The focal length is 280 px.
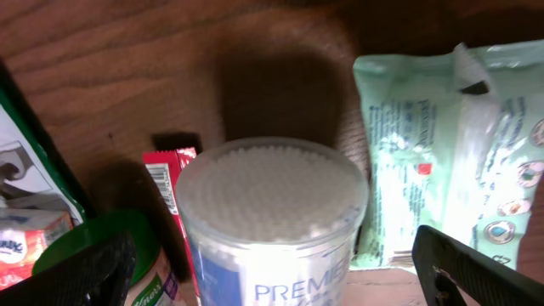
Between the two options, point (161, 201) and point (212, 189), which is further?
point (161, 201)

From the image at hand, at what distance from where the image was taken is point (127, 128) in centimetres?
17.2

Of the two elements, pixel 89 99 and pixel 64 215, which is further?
pixel 64 215

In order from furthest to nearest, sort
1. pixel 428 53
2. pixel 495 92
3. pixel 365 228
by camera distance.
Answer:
pixel 365 228, pixel 428 53, pixel 495 92

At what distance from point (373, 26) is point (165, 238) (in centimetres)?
19.3

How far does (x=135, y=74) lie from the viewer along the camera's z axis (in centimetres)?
15.5

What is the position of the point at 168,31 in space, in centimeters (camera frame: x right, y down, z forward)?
(-5.2, -6.2, 14.2)

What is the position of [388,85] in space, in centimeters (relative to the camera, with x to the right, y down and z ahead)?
(4.9, -2.7, 11.3)

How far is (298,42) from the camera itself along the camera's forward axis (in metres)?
0.132

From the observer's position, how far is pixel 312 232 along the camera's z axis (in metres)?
0.091

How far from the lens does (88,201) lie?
0.205 meters

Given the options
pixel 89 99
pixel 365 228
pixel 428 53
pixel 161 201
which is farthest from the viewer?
pixel 161 201

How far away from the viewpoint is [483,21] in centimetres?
11.5

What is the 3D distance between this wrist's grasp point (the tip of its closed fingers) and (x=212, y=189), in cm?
3.4

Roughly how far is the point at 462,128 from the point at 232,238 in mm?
96

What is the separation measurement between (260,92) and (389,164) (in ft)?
0.239

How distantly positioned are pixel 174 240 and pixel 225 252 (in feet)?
0.426

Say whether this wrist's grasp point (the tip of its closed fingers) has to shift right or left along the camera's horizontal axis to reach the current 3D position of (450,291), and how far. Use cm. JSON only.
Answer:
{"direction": "right", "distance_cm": 5.4}

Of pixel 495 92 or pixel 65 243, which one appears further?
pixel 65 243

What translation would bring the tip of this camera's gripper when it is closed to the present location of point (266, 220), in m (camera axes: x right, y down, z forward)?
(-0.001, -0.011, 0.000)

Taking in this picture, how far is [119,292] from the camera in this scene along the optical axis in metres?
0.086

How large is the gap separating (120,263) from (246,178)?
5.4 centimetres

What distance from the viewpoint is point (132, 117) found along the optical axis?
0.168 metres

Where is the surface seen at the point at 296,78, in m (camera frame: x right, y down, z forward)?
(0.014, -0.037, 0.139)

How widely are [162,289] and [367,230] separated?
13.4 centimetres

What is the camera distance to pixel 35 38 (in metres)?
0.158

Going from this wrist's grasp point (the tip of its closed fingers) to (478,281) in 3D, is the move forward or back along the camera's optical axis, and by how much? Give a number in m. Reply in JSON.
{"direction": "back", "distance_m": 0.029}
